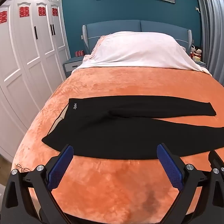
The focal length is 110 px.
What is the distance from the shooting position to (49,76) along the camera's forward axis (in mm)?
1436

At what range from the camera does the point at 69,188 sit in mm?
271

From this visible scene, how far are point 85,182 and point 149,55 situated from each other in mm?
1207

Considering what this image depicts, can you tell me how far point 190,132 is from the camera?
0.381 meters

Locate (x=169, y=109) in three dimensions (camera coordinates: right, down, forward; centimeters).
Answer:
(30.5, -1.8, 50.7)

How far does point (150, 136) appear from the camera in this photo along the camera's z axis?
40.2 centimetres

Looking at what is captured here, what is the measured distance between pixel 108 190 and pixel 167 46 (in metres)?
1.351

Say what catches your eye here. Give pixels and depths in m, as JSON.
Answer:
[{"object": "orange bedspread", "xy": [115, 186], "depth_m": 0.276}, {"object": "small white logo", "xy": [75, 106], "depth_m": 0.604}, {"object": "blue headboard", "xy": [132, 27], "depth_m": 1.383}, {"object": "pale pink cover", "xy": [139, 50], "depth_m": 1.001}]

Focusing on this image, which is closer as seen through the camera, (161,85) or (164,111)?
(164,111)

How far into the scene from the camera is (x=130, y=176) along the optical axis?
29.7 cm

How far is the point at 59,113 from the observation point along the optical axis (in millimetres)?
583

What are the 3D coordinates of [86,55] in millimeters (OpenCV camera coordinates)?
(-409, -876, 1471)

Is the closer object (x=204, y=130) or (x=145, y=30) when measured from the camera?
(x=204, y=130)

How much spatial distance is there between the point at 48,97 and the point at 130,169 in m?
1.599

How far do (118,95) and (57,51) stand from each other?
1.723 metres

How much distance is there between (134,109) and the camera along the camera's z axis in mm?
525

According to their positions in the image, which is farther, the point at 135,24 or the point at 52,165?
the point at 135,24

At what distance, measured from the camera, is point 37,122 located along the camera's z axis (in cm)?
54.0
